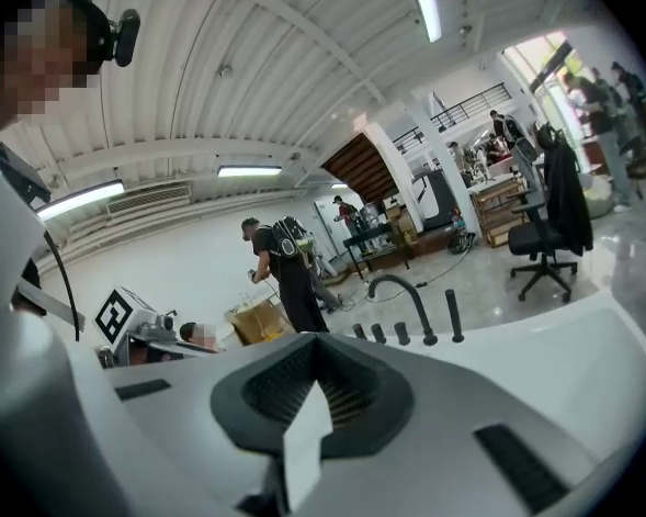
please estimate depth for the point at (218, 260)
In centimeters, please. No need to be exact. It's roughly 256 cm from the lens.
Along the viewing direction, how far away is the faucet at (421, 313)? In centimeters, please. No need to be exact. About 50 cm from the camera.
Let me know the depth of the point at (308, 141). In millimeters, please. Depth: 2449 mm.
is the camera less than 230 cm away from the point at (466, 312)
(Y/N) Y
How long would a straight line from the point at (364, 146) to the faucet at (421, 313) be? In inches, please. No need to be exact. About 134 in, straight-line.
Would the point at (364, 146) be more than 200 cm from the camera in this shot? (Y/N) Y
